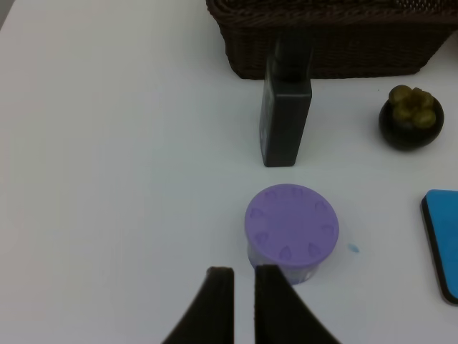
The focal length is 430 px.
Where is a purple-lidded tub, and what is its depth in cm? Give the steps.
Location: (291, 225)
Edge pixels: (246, 212), (332, 250)
Size in the image = √((332 − 246)² + (250 − 212)²) = 94 px
Real size ≈ 7.4 cm
Distance = focal length × real size / size in the image = 430 × 7.4 / 94 = 33.9 cm
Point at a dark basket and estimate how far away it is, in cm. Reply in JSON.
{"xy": [365, 39], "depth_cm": 46.6}
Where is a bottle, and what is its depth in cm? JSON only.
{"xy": [287, 98], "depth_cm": 36.9}
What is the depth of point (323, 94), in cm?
51.7
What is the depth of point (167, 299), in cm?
36.5
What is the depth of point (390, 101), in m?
0.451
